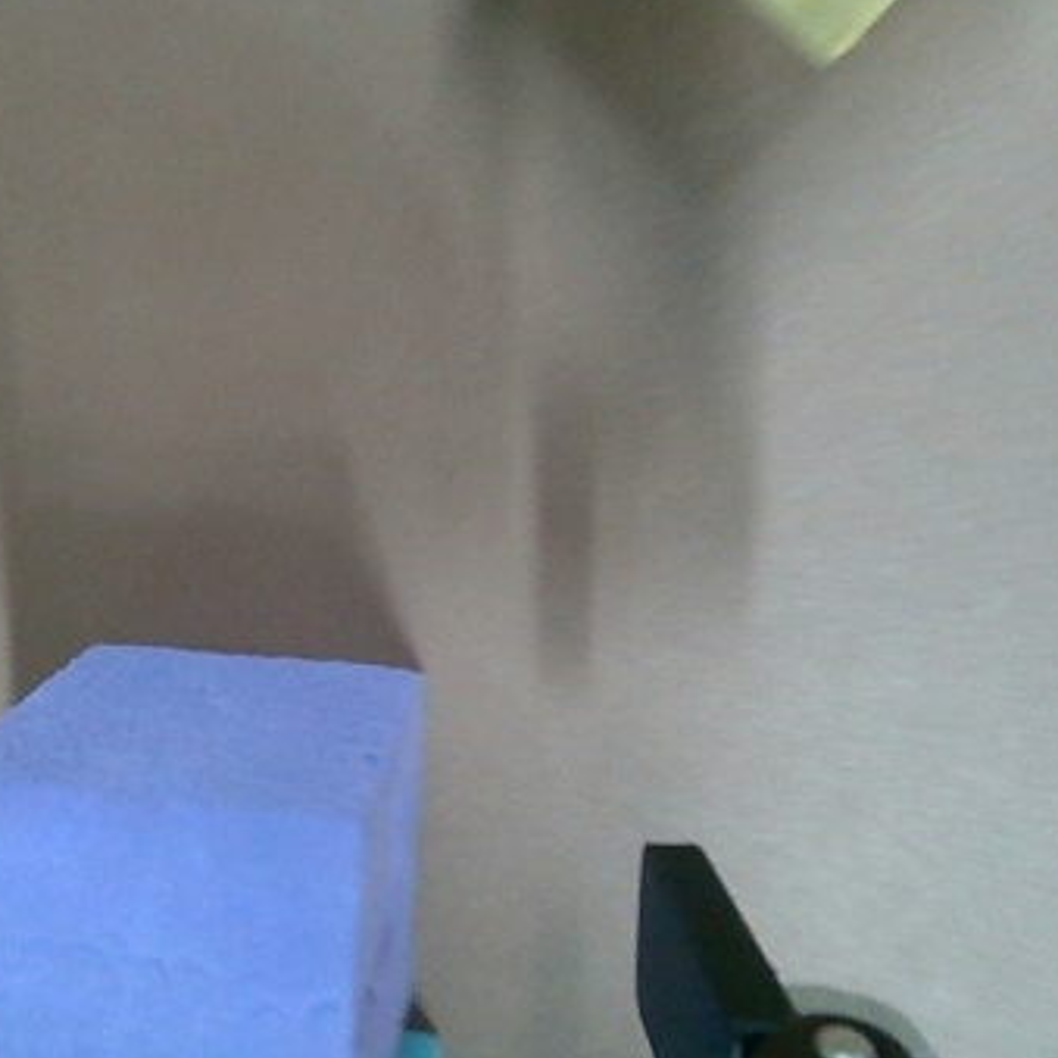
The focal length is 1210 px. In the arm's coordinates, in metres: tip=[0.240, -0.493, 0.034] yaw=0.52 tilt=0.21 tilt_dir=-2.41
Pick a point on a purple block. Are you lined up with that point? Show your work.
Purple block: at (176, 837)
Where the gripper would land: (286, 904)
Gap right in the image ≈ -0.008 m
Gap up in the image ≈ 0.017 m
Image right, in the arm's axes = (cos(yaw), sin(yaw)) = (cos(0.52), sin(0.52)) = (0.868, 0.497)
Image up, in the arm's axes = (-sin(yaw), cos(yaw)) = (-0.497, 0.868)
Move = gap right × image right + gap up × image up = -0.008 × (0.868, 0.497) + 0.017 × (-0.497, 0.868) = (-0.015, 0.011) m
New position = tip + move = (0.240, -0.493) + (-0.015, 0.011) = (0.225, -0.482) m
Length of the move = √((-0.015)² + 0.011²) = 0.019 m
Lined up (within 0.02 m)? 0.019 < 0.02, so yes
